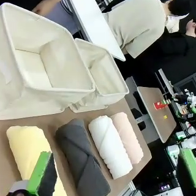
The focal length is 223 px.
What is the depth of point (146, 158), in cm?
107.2
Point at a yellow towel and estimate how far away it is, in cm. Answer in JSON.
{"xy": [29, 146], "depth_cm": 39.8}
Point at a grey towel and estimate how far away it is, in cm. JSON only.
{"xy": [82, 158], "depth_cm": 52.3}
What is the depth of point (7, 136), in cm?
41.0
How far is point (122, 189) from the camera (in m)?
0.731
